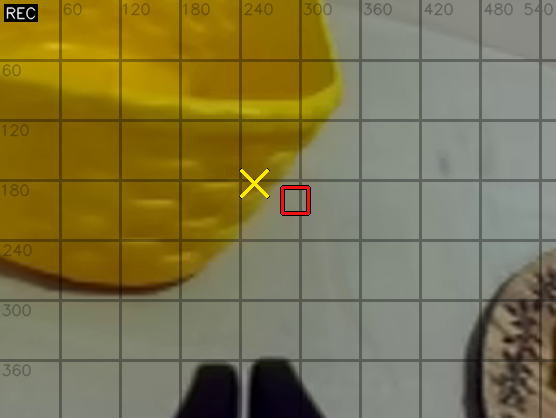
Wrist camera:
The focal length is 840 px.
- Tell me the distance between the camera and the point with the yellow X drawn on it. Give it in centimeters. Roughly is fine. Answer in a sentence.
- The depth of the point with the yellow X drawn on it is 35 cm.
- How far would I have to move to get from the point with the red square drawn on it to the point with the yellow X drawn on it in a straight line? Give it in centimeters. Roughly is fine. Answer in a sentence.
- The estimated distance from the point with the yellow X drawn on it to the point with the red square drawn on it is 12 cm.
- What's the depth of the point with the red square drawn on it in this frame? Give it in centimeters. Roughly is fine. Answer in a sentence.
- Looking through the camera, the point with the red square drawn on it is about 48 cm away.
